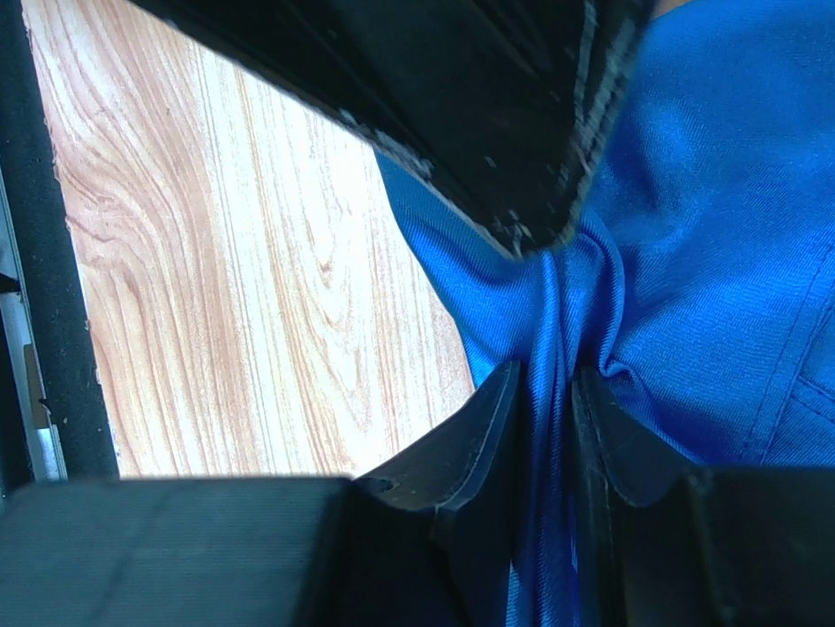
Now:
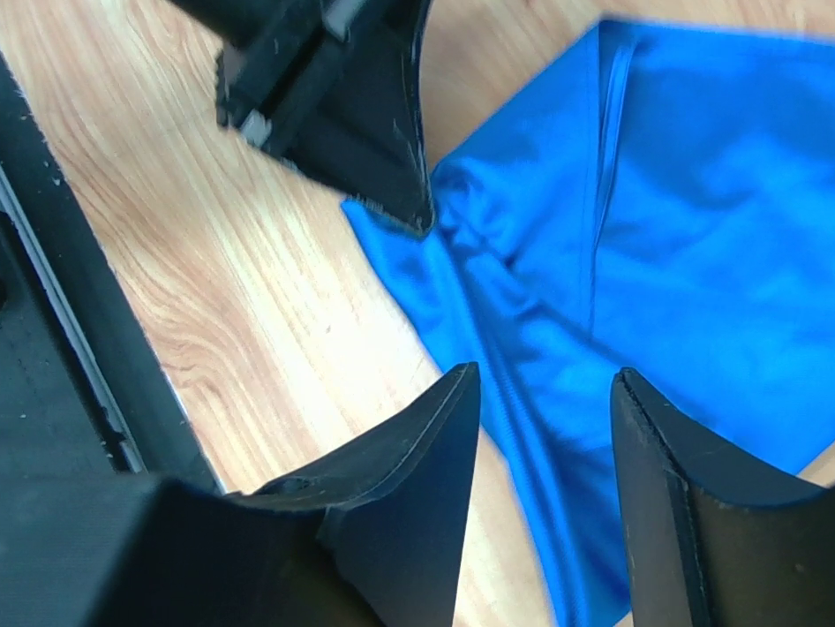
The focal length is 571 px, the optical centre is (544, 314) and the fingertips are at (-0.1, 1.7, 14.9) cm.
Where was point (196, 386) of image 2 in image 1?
[109, 272]
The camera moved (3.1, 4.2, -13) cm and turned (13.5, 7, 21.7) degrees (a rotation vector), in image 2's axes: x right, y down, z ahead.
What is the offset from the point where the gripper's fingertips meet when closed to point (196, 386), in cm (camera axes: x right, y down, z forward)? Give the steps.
In image 1: (109, 272)
Lens distortion: small
Without the rotation = (109, 272) rotated by (-13.5, -7, -21.7) degrees = (8, 615)
Shift in y = 615 − 386 = 229 px
Pixels from centre = 615 − 314 = 301 px
Depth = (focal length × move down − pixels from centre × move ahead) / shift = (571 × 4.2 − 301 × (-13)) / 229 = (2398.2 − (-3913)) / 229 = 6311.2 / 229 = 27.6 cm
Right of the camera ≈ -17.0 cm
Down from the camera ≈ 3.5 cm
Offset = (right, down, depth) − fingertips = (-17.0, 3.5, 27.6) − (-0.1, 1.7, 14.9) = (-16.9, 1.8, 12.7) cm
If I closed now, would that point be between the fingertips? no
